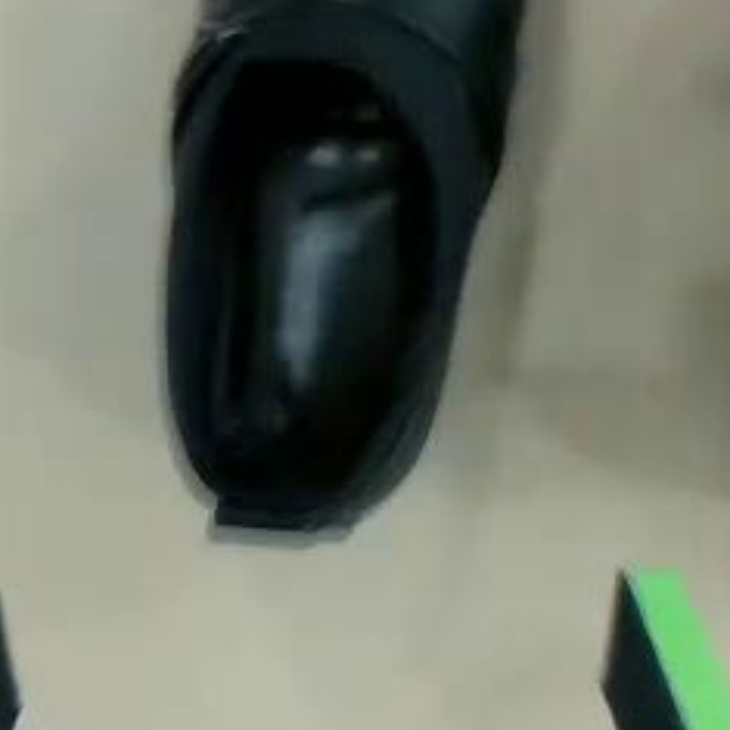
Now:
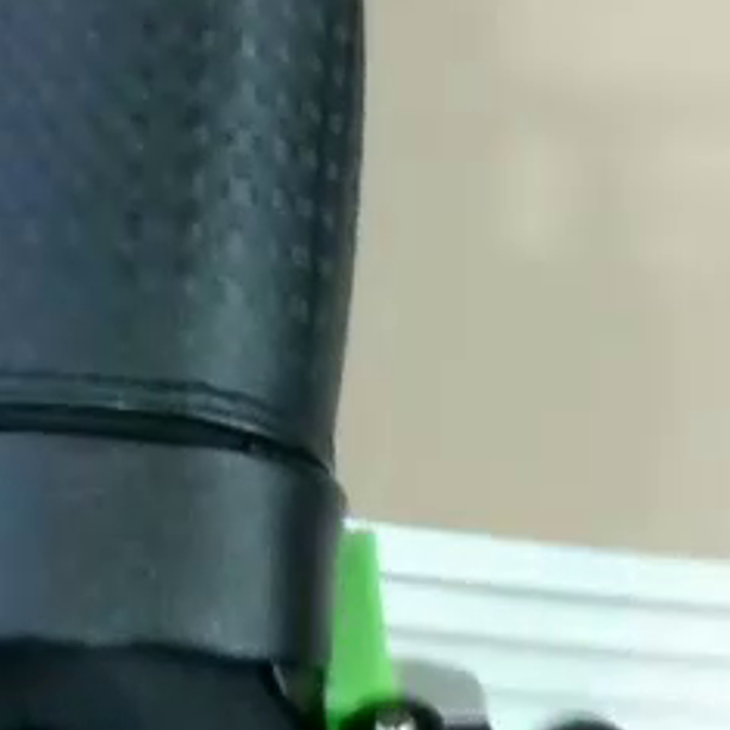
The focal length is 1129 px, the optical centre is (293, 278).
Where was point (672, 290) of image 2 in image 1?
[178, 542]
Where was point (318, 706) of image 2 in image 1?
on the gripper
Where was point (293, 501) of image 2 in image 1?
on the gripper
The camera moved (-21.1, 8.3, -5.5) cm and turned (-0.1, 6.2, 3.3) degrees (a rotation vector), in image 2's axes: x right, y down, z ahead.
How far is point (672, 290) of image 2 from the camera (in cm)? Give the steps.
Match in image 1: (178, 542)
Lens distortion: too large to triangulate
Depth ~ 40.4 cm
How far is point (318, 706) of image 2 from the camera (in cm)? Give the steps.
Match in image 1: it moves with the camera, so can't triangulate
Depth ~ 11.2 cm
